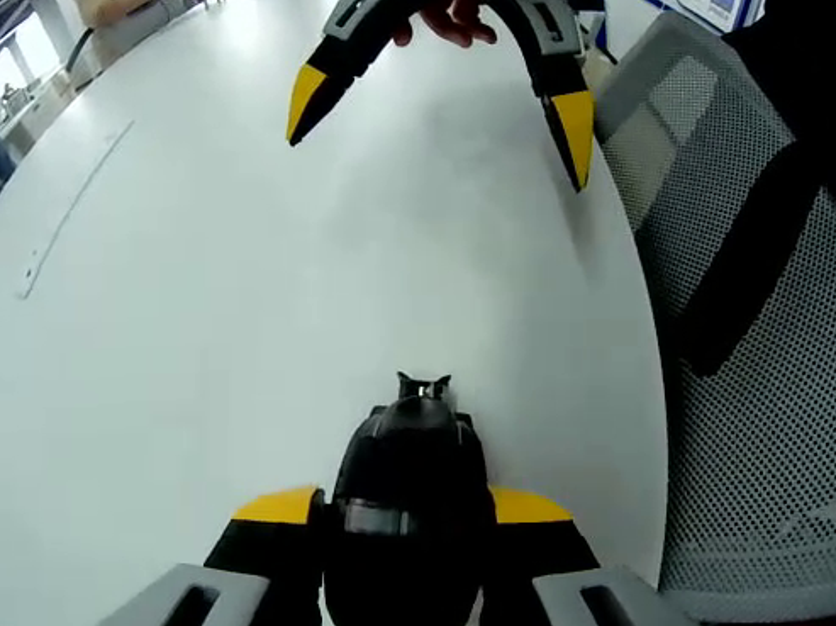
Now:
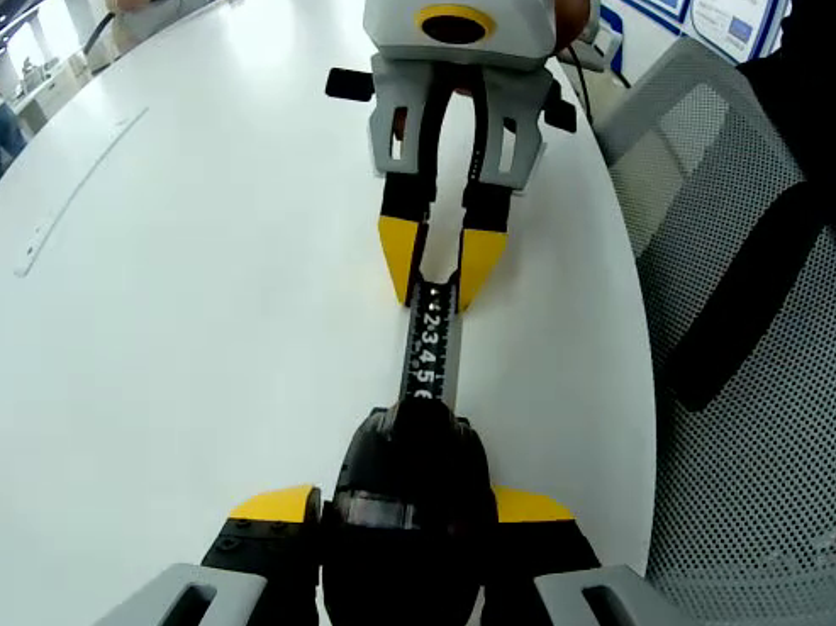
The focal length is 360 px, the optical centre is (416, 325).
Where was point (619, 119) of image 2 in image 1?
[609, 96]
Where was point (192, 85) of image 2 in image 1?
[177, 93]
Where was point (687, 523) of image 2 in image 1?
[702, 496]
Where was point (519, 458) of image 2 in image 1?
[529, 443]
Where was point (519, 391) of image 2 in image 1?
[525, 375]
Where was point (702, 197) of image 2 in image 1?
[696, 168]
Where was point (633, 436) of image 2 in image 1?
[641, 414]
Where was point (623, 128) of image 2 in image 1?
[613, 104]
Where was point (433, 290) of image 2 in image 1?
moved
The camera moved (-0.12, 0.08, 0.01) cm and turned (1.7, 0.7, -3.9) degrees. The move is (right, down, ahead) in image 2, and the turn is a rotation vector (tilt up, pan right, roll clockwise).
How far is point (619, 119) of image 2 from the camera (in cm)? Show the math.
Same point in image 1: (609, 96)
Lens distortion: too large to triangulate
Depth by eye ≈ 27.3 cm
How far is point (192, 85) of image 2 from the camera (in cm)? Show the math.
Same point in image 1: (177, 93)
Lens distortion: too large to triangulate
Depth by eye ≈ 36.4 cm
